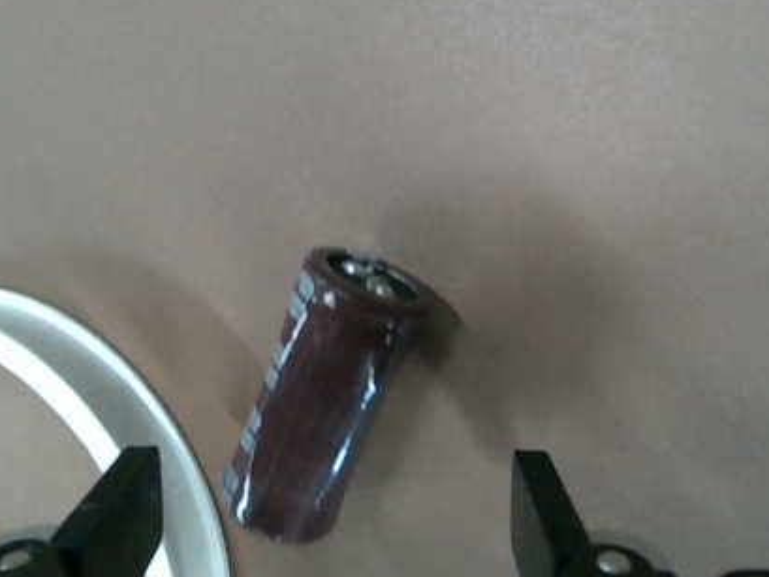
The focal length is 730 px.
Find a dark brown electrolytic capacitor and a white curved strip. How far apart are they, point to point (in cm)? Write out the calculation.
Dark brown electrolytic capacitor: pixel (328, 395), depth ≈ 15.2 cm
White curved strip: pixel (130, 405), depth ≈ 19.2 cm
Gap in the image plane ≈ 5.7 cm
Depth gap = 19.2 - 15.2 = 4.0 cm
Total distance = √(gap in the image plane² + depth gap²) = √(5.7² + 4.0²) = 7.0 cm
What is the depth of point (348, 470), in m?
0.161
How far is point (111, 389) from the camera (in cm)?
19.2
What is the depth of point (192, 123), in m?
0.186
